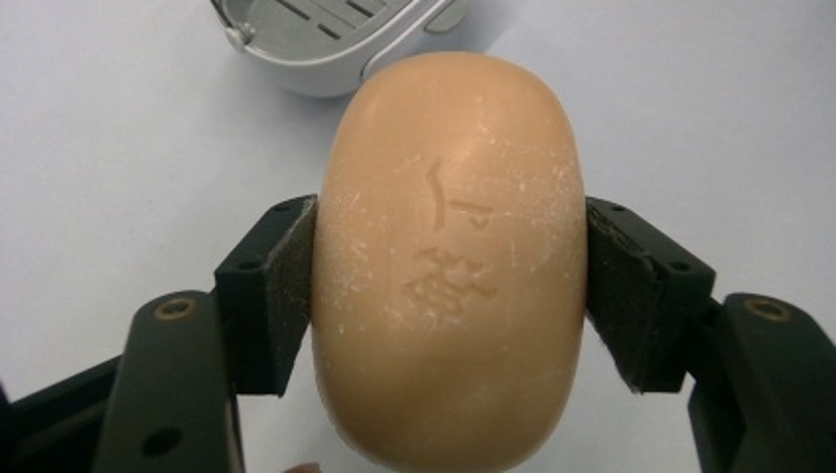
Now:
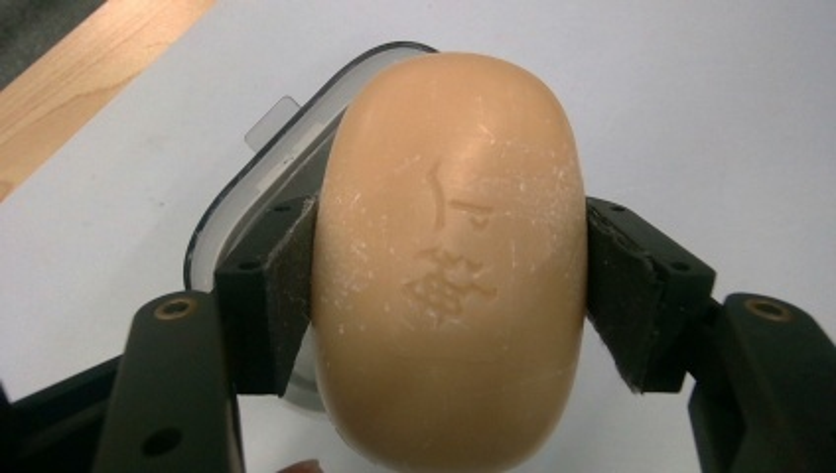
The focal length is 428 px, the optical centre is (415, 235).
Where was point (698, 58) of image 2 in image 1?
out of view
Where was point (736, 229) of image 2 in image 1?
[681, 39]
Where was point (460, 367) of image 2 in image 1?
moved
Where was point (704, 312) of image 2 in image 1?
on the gripper
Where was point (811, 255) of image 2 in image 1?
[747, 65]
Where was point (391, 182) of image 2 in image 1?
moved
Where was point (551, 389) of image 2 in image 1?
on the gripper
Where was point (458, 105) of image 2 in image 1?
moved
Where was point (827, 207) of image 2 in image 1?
[766, 28]
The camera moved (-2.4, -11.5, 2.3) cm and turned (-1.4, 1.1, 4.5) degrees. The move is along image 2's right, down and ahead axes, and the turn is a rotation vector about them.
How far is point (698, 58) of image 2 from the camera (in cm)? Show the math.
In image 1: out of view, so can't triangulate
Estimated depth ~ 21.3 cm
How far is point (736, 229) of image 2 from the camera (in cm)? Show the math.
In image 1: (681, 39)
Lens distortion: small
Corrected for the turn = (681, 39) rotated by (1.4, -1.1, -4.5) degrees = (656, 8)
Parallax in y = 8 - 229 = -221 px
Pixels from centre = 8 - 235 = -227 px
Depth = (focal length * move down - pixels from centre * move ahead) / parallax = (428 * (-11.5) - (-227) * 2.3) / (-221) = (-4922 - (-522.1)) / (-221) = -4399.9 / (-221) = 19.9 cm
